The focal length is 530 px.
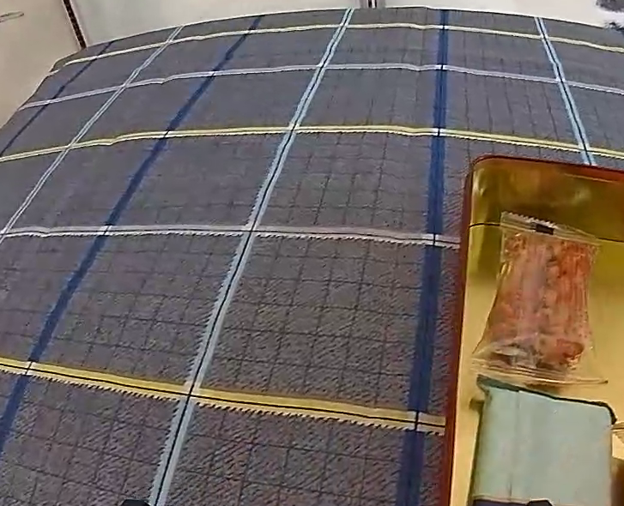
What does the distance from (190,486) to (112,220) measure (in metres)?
0.203

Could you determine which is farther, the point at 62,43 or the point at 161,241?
the point at 62,43

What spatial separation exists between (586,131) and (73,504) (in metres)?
0.401

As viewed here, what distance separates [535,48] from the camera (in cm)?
46.1

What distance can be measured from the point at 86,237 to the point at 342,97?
221 mm

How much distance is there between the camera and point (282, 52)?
49.6 cm

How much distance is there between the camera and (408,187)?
31.8 centimetres

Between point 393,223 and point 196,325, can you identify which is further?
point 393,223

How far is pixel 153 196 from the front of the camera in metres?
0.353

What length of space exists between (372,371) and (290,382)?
0.037 meters

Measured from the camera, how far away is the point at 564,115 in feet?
1.205

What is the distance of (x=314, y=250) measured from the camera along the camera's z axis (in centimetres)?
29.0

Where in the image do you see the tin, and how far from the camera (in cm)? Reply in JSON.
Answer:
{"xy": [598, 196], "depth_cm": 24.8}

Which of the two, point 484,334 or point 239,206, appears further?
point 239,206

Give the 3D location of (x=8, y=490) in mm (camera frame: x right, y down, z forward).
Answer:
(-153, 108, 210)

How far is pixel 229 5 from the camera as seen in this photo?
758 mm

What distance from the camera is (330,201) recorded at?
0.317 metres

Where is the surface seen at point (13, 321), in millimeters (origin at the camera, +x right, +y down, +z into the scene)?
(-187, 34, 291)
